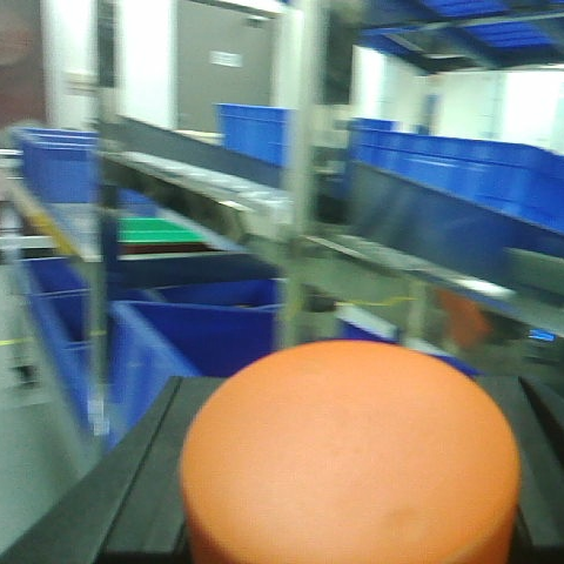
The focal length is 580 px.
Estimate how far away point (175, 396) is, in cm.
10.7
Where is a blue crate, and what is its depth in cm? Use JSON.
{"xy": [145, 341], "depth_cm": 82.1}
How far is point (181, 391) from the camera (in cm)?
10.8
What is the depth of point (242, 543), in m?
0.068
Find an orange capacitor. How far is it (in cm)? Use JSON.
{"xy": [341, 451], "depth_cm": 7.7}
